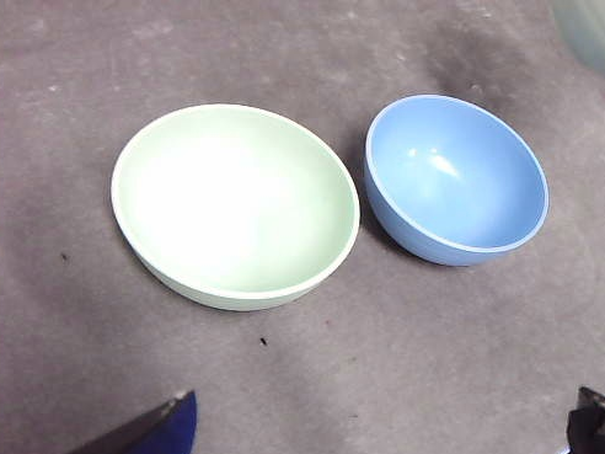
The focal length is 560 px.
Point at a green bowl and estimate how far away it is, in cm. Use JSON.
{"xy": [236, 203], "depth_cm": 38.1}
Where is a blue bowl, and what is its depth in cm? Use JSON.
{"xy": [455, 183], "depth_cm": 45.0}
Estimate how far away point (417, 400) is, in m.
0.359
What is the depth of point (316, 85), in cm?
47.1
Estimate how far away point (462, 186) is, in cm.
44.9
